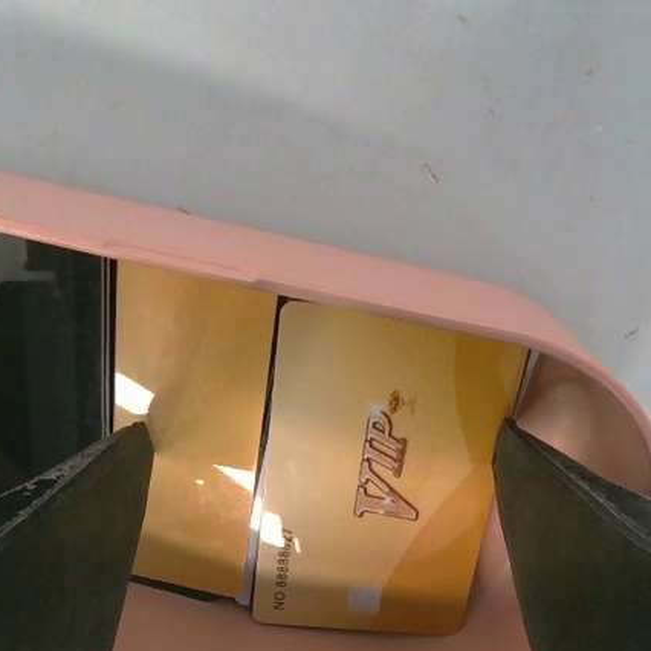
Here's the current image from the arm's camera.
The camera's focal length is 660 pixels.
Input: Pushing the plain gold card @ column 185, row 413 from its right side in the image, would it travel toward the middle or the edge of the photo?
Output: the edge
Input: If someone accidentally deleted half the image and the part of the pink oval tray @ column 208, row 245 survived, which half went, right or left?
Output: right
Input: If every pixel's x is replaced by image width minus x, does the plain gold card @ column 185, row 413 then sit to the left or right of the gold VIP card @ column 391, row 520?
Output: right
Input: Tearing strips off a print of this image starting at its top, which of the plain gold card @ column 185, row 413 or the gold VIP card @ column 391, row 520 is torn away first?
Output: the plain gold card
